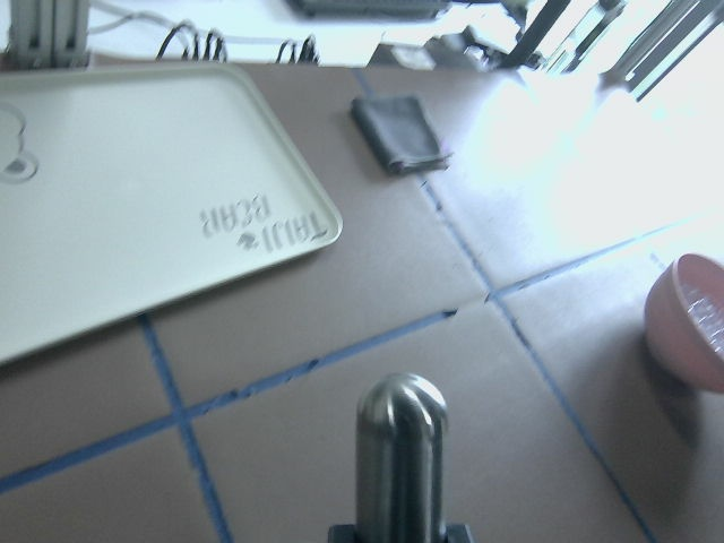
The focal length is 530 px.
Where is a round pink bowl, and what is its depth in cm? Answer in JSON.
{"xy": [682, 342], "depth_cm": 60.4}
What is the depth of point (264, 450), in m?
0.41
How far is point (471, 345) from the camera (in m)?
0.56
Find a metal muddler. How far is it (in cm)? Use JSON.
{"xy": [403, 412], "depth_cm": 12.5}
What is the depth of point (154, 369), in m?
0.41
